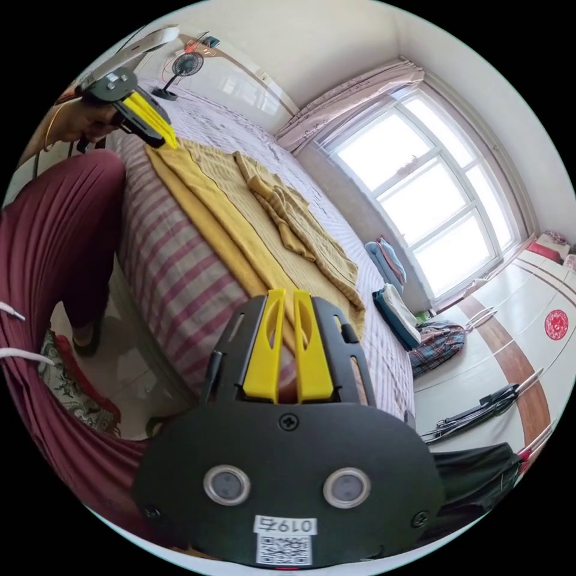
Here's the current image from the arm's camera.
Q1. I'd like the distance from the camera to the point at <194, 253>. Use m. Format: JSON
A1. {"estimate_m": 0.223}

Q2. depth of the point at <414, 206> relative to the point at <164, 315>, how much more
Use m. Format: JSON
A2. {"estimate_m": 1.590}

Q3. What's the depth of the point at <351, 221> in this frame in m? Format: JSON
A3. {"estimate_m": 2.076}

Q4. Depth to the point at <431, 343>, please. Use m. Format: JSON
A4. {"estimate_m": 1.255}

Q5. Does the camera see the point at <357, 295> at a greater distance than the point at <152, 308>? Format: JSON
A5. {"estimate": true}

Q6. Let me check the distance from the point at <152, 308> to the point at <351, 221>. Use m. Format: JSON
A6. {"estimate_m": 2.336}

